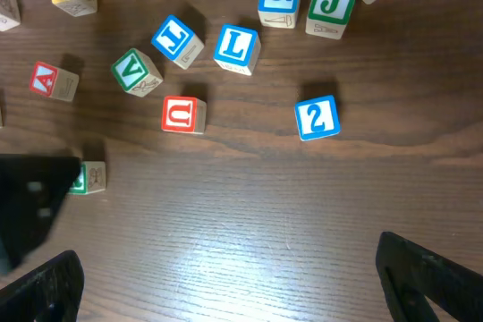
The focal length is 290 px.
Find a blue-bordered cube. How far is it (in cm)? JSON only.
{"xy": [272, 16], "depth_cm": 23.5}
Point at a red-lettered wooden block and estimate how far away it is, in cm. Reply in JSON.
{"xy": [184, 108], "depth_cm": 24.8}
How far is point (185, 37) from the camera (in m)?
0.24
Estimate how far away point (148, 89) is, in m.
0.28
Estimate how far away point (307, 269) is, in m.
0.26
